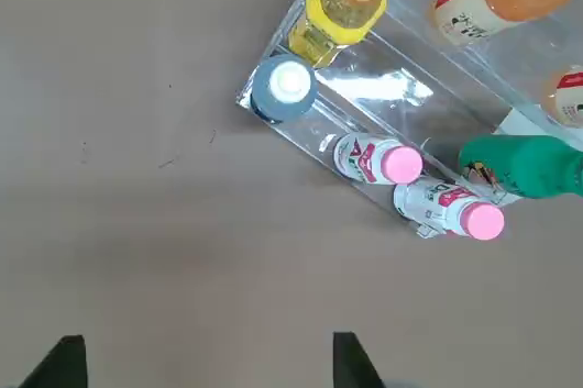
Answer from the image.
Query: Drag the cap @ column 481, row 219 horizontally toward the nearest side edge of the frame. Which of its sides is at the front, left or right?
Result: Right.
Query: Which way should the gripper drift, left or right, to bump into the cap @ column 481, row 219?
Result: Right.
